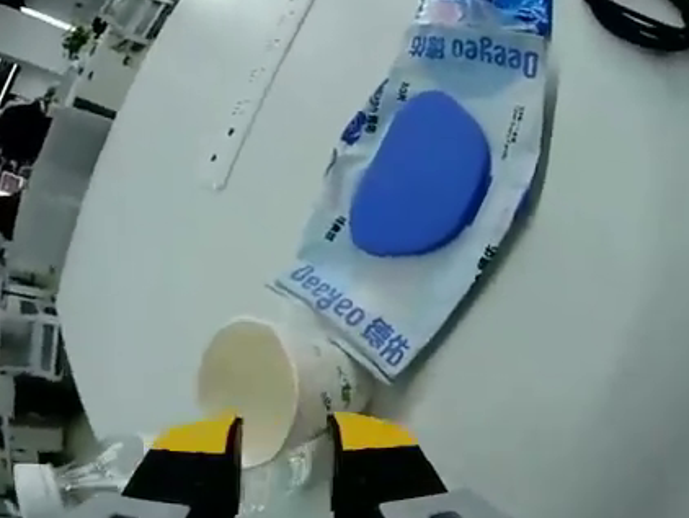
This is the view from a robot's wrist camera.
line length the surface at (185,105) to the paper cup at pixel (262,397): 43.3 cm.
line length the surface at (85,4) to the long white strip at pixel (268,82): 570.5 cm.
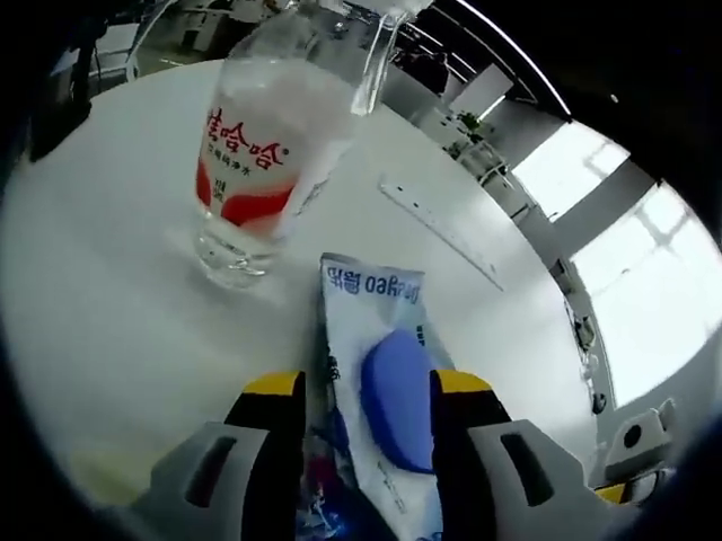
line length the wipes pack at pixel (379,372) to the surface at (320,437): 5.3 cm.
line length the surface at (441,361) to the surface at (292,340): 12.1 cm.
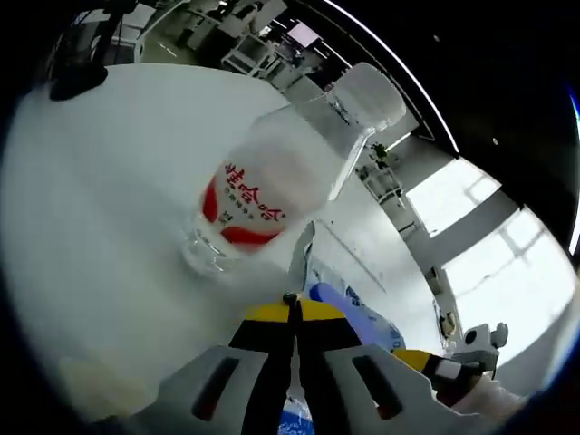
line length the surface at (418,206) to the surface at (235,223): 424.0 cm.
line length the surface at (187,293) to the surface at (166,172): 12.0 cm.
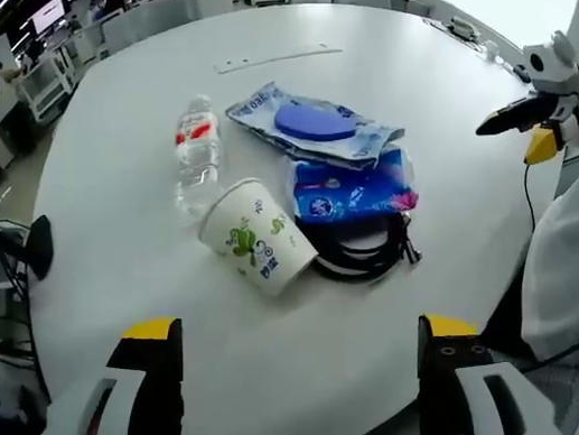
line length the round white table at pixel (103,207) to the red label at pixel (201,131): 17.5 cm.
line length the surface at (150,56) to the crinkled blue plastic packet at pixel (349,187): 68.1 cm.
